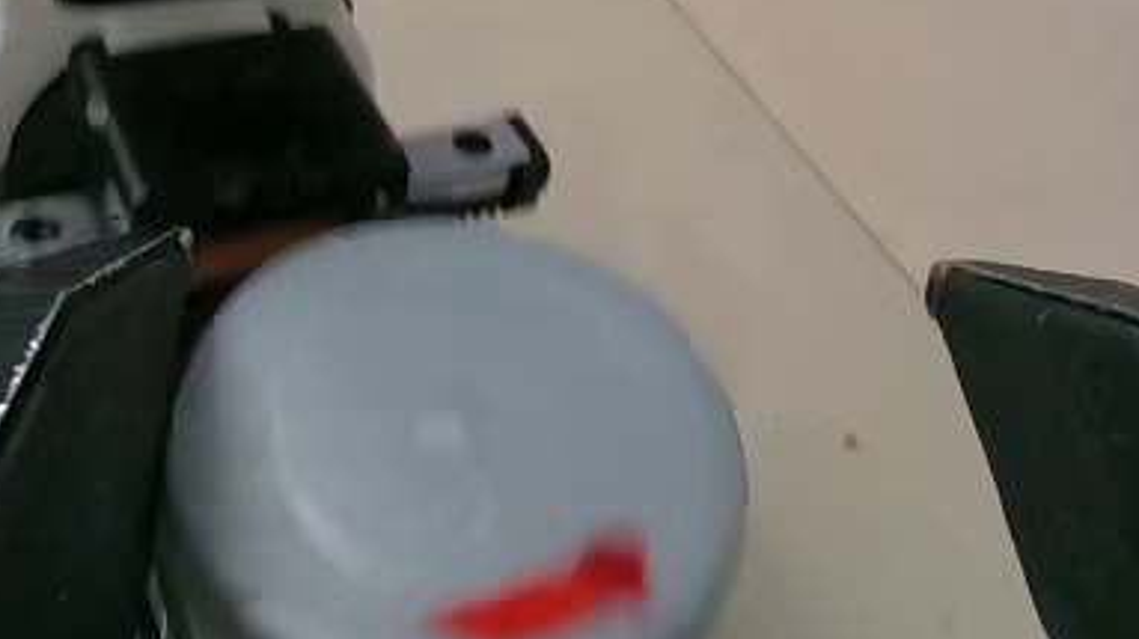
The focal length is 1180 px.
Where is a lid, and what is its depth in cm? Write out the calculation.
Pixel: (459, 485)
Edges: (185, 384), (729, 574)
Size in the image = sqrt((729 - 185)**2 + (574 - 384)**2) = 576 px
Actual size ~ 4.6 cm
Depth = focal length * actual size / size in the image = 1180 * 4.6 / 576 = 9.4 cm
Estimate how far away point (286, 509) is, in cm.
8.5
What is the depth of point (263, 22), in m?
0.158
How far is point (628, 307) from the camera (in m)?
0.104
